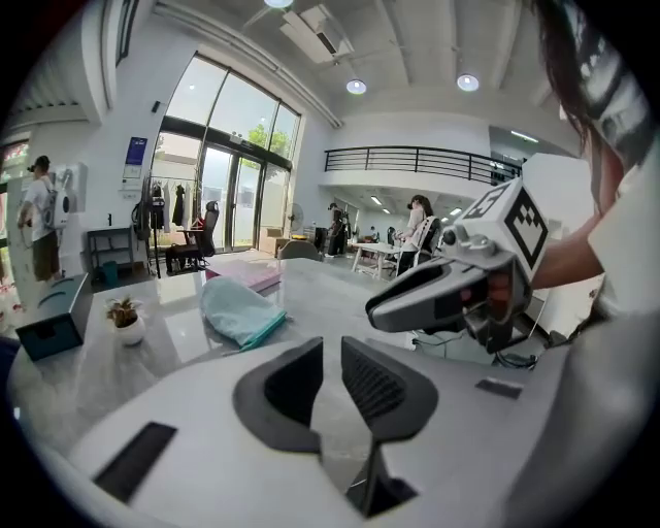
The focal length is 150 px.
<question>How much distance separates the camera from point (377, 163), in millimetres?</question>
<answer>Approx. 4020 millimetres</answer>
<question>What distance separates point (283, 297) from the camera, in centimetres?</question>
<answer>Approx. 44.4 centimetres</answer>
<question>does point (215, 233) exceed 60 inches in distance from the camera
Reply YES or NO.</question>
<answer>YES</answer>
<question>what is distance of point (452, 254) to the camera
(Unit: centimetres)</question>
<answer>Approx. 14.4 centimetres</answer>
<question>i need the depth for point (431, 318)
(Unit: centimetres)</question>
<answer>Approx. 11.1 centimetres</answer>
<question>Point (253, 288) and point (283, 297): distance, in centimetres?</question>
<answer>Approx. 9.1 centimetres</answer>
